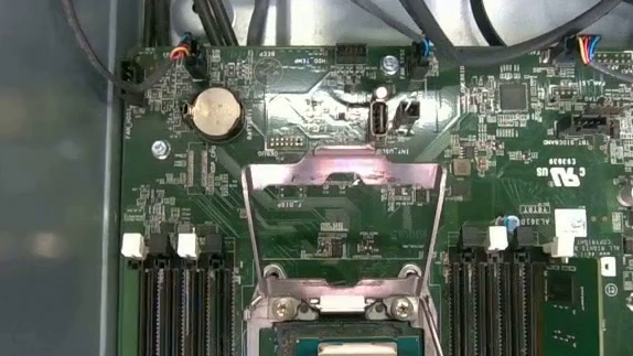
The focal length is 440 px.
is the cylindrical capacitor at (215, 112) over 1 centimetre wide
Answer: Yes
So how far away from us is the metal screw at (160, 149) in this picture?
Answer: 17.8 centimetres
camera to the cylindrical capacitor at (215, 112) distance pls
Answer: 17.4 centimetres
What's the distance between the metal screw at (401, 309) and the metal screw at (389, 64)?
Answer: 10.0 centimetres
